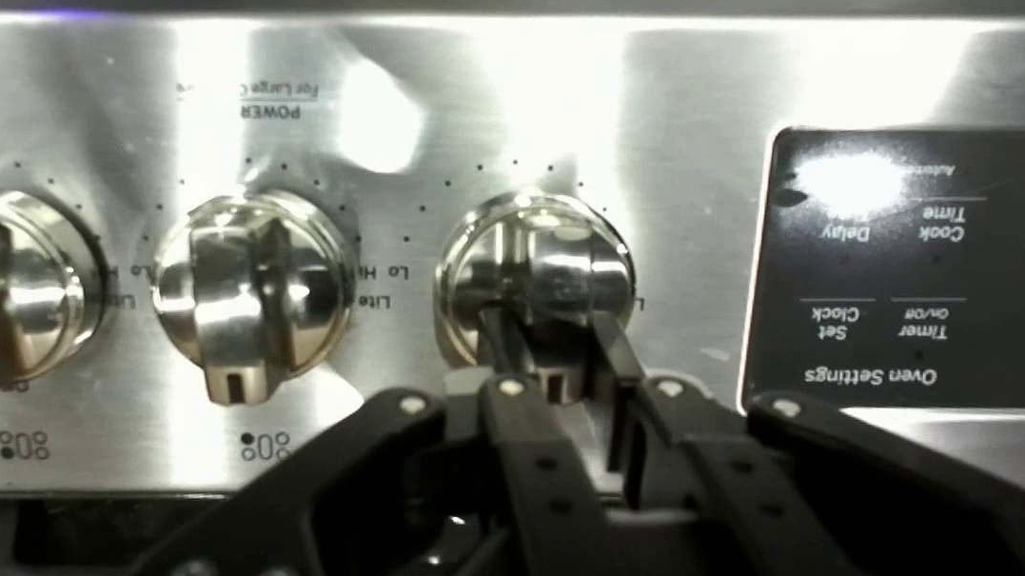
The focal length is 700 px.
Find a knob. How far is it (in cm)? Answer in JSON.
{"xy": [256, 266], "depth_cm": 16.8}
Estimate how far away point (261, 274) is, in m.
0.17
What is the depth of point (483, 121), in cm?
18.5
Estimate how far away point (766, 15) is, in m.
0.18
